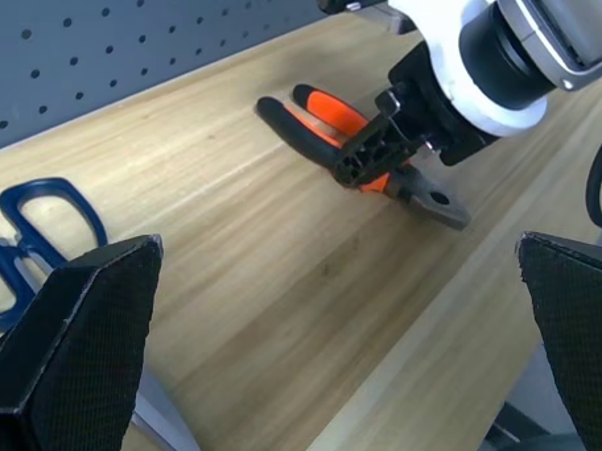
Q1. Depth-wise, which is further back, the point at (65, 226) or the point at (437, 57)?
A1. The point at (65, 226)

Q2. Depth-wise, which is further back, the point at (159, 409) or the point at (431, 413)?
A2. The point at (431, 413)

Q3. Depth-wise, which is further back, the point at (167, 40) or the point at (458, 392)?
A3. The point at (167, 40)

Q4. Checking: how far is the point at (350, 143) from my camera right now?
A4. 31.5 centimeters

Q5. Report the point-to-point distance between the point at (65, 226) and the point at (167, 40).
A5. 15.9 centimeters

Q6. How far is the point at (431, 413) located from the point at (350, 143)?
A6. 15.8 centimeters

